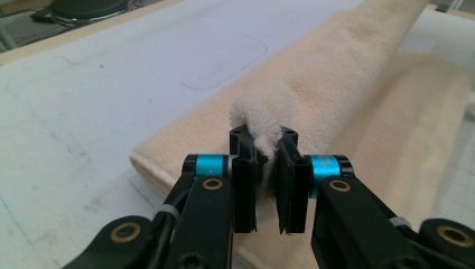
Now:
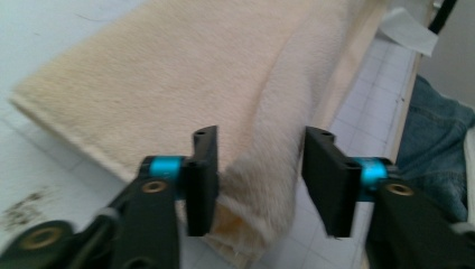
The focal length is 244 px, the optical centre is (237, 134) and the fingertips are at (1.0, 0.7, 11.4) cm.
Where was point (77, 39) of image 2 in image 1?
[182, 106]
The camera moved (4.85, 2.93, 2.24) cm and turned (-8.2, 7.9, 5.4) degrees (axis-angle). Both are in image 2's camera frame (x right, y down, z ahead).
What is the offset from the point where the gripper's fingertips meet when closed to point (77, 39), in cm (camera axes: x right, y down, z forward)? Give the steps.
Same point in image 1: (182, 106)
Lens distortion: small
Corrected for the turn = (182, 106) rotated by (8.2, -7.9, -5.4) degrees = (139, 75)
Parallax in x = 139 - 77 = 62 px
Pixels from centre = 139 - 237 = -98 px
Depth = (focal length × move right - pixels from centre × move ahead) / parallax = (244 × 4.85 - (-98) × 2.24) / 62 = (1183.4 - (-219.52)) / 62 = 1402.92 / 62 = 22.6 cm
Right of the camera ≈ -15.0 cm
Down from the camera ≈ -8.9 cm
From the fingertips = (right, down, depth) - fingertips = (-15.0, -8.9, 22.6) - (1.0, 0.7, 11.4) = (-16.0, -9.6, 11.2) cm
Would the fingertips close on that exact spot? no
